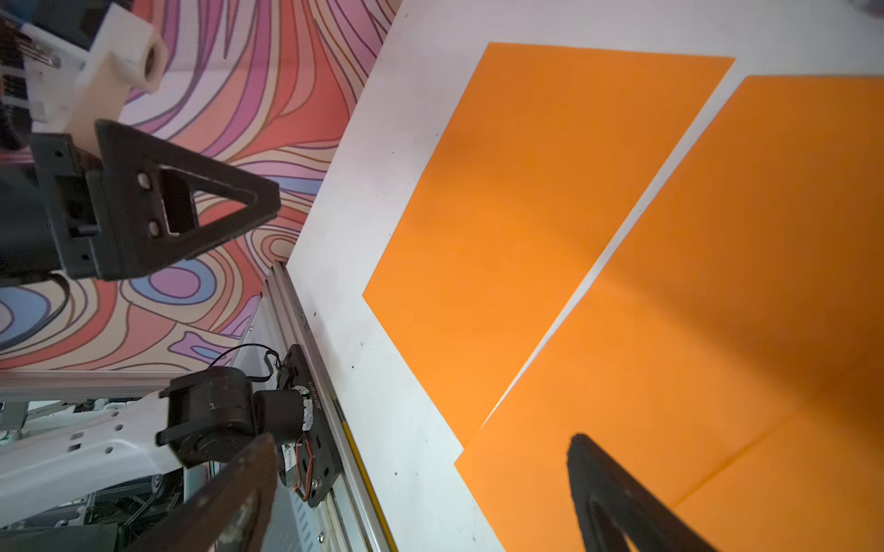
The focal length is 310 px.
[request] Find the left/right offset of the orange sheet at pixel (569, 123) relative to the tips of the gripper. (in cm)
[reply] 10.9 cm right
[request] How far in front of the end effector tip, along its axis, is the orange sheet at pixel (569, 123) (cm)?
[reply] 20.5 cm
[request] Looking through the gripper camera, what's the vertical distance between the gripper's aim line and the orange sheet at pixel (569, 123) (cm)?
[reply] 7.9 cm up
